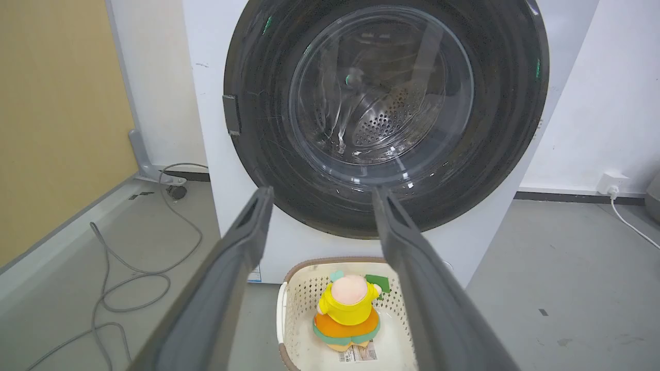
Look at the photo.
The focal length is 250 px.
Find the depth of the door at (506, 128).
Roughly 40 cm
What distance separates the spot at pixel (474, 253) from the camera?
Roughly 58 cm
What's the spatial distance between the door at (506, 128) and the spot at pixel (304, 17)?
Roughly 36 cm
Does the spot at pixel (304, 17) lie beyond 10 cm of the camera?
Yes
